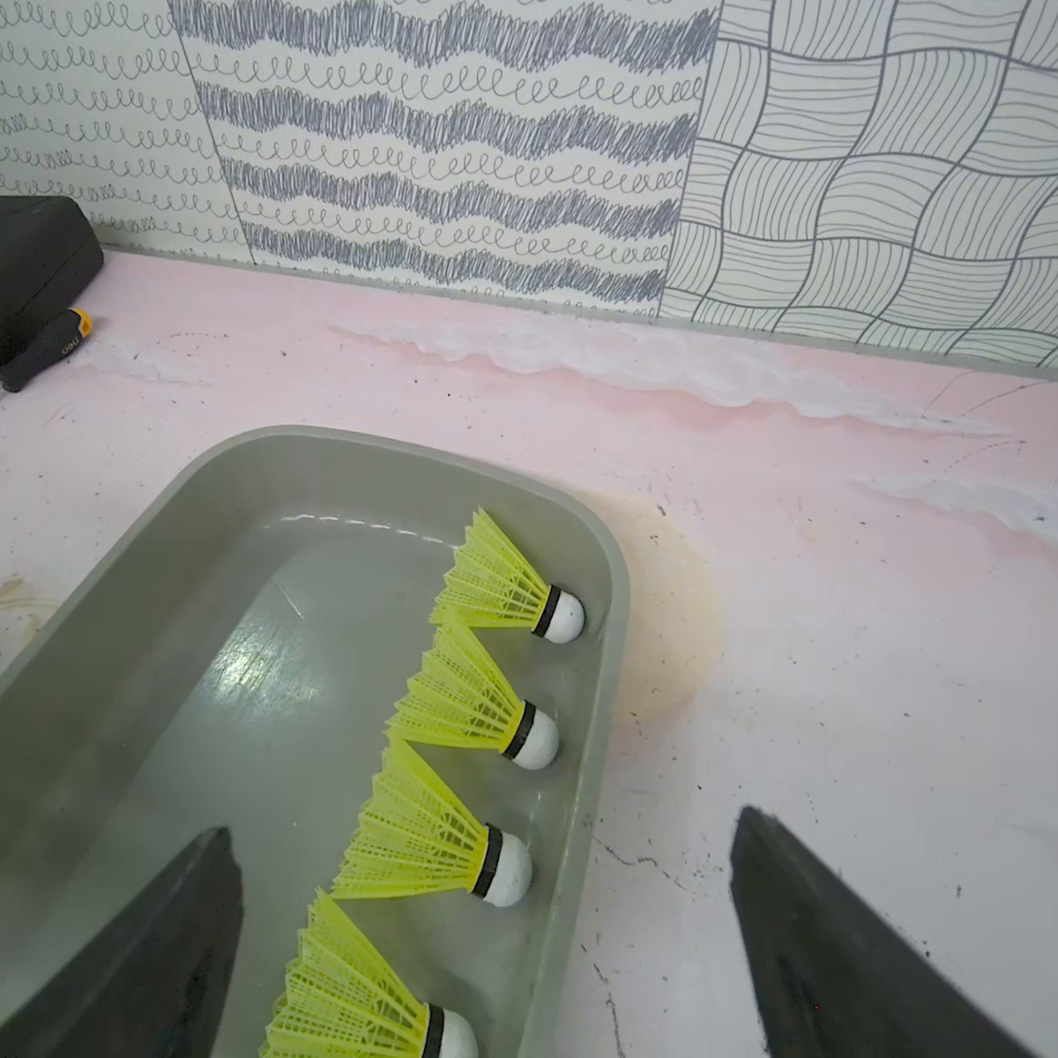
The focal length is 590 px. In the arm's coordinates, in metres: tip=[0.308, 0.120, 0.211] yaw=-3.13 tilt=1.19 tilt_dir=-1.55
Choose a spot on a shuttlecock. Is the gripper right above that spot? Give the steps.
Shuttlecock: pixel (421, 846)
Going straight down, the gripper lands at: (494, 993)
Gap right in the image: about -0.029 m
Gap up in the image: about 0.038 m
Image right, in the arm's axes = (cos(yaw), sin(yaw)) = (cos(-3.13), sin(-3.13)) = (-1.000, -0.012)
Image up, in the arm's axes = (-sin(yaw), cos(yaw)) = (0.012, -1.000)
Move = gap right * image right + gap up * image up = -0.029 * (-1.000, -0.012) + 0.038 * (0.012, -1.000) = (0.029, -0.038) m
Goal = tip + move = (0.308, 0.120) + (0.029, -0.038) = (0.337, 0.082) m
Length of the move = sqrt(0.029^2 + (-0.038)^2) = 0.048 m
Lined up (within 0.02 m)? 0.048 >= 0.02, so no
